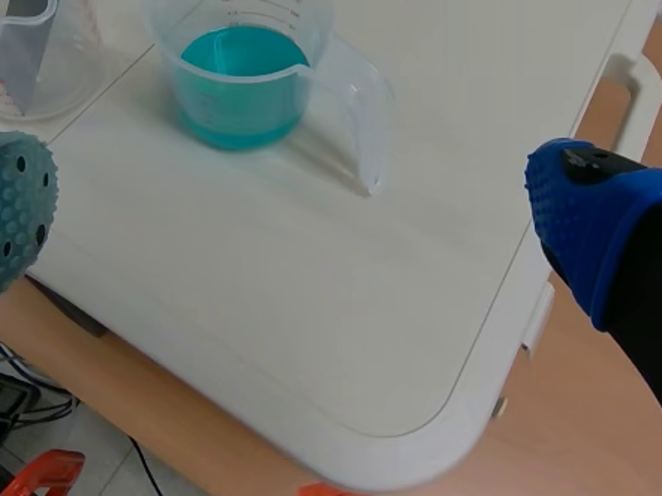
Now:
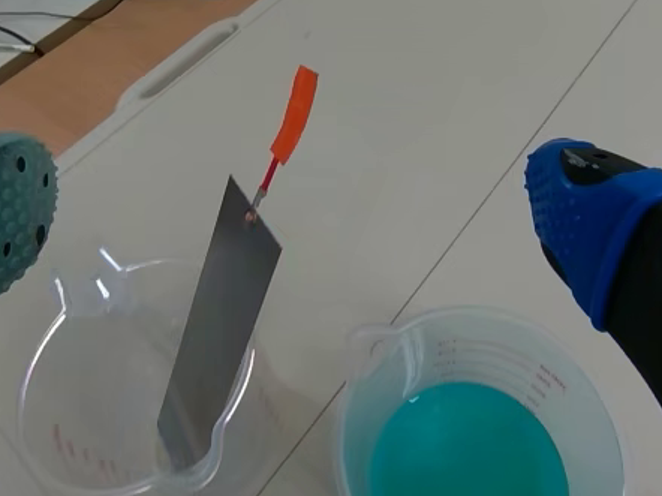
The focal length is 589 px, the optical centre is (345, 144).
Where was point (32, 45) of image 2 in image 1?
out of view
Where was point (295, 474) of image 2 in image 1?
[115, 98]
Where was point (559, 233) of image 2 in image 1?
on the gripper
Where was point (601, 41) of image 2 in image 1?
out of view
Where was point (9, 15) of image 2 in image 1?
out of view
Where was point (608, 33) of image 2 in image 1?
out of view
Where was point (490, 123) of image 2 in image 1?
out of view
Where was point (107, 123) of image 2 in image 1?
out of view
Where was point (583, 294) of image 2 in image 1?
on the gripper
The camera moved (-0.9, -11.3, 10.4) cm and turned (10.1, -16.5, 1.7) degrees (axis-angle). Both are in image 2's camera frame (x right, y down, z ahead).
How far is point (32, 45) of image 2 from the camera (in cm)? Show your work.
In image 1: out of view, so can't triangulate
Estimated depth ≈ 89.0 cm
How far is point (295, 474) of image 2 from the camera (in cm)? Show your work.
In image 1: (115, 98)
Lens distortion: small
Without the rotation = (115, 98) rotated by (-10.1, 16.5, -1.7) degrees = (296, 206)
Disparity in y = 206 - 474 = -268 px
Pixels from centre = 206 - 144 = 62 px
Depth = (focal length · move down - pixels from centre · move ahead) / disparity = (589 · (-11.3) - 62 · 10.4) / (-268) = (-6655.7 - 644.8) / (-268) = -7300.5 / (-268) = 27.2 cm
